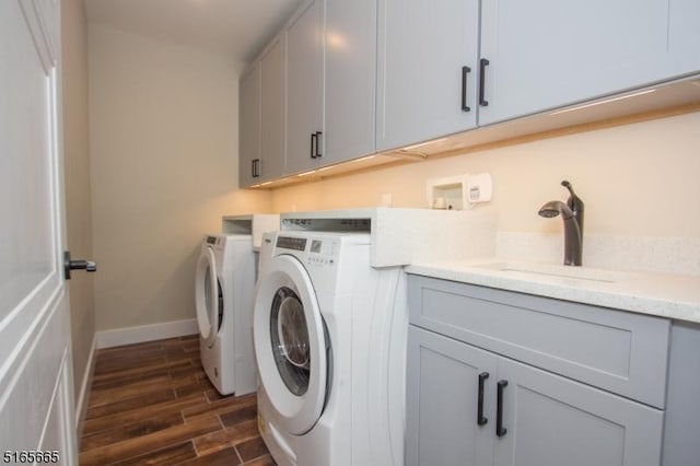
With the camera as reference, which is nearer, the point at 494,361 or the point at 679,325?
the point at 679,325

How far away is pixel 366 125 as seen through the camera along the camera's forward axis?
5.31ft

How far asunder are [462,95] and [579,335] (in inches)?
32.9

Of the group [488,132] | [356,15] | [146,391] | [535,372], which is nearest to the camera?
[535,372]

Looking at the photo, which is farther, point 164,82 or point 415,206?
point 164,82

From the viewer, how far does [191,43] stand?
2.85m

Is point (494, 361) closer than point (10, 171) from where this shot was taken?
No

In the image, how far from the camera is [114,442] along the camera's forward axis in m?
1.57

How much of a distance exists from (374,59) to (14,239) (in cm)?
149

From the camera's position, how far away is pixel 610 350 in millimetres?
732

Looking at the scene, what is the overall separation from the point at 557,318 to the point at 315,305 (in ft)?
2.25

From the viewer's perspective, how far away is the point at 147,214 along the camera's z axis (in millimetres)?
2867

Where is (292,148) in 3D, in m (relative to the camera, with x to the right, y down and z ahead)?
(-0.40, -0.59, 2.30)

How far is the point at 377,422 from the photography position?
1182 mm

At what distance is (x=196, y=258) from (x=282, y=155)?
140 centimetres

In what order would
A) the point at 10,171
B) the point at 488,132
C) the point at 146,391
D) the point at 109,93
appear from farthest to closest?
the point at 109,93 → the point at 146,391 → the point at 488,132 → the point at 10,171

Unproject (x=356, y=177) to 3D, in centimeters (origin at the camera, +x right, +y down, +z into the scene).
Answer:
(4, -39, 234)

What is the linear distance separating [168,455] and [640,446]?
1.72 m

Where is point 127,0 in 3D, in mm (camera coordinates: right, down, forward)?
(-1523, -1590, 2262)

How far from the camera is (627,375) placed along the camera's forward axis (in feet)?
2.32

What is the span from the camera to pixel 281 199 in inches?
131

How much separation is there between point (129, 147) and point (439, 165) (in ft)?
8.41

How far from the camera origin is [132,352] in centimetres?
263
